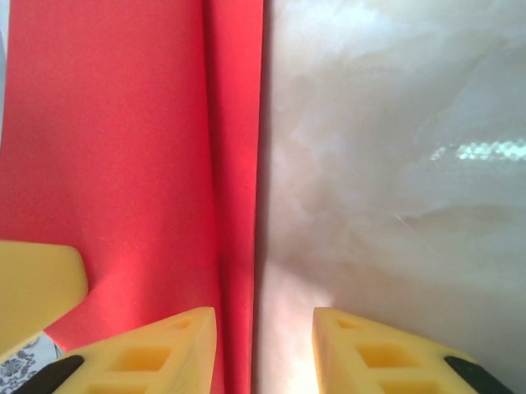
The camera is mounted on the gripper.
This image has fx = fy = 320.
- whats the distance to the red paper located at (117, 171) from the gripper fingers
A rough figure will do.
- 0.06 m
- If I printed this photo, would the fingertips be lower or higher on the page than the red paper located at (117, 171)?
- lower
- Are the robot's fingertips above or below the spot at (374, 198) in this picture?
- below
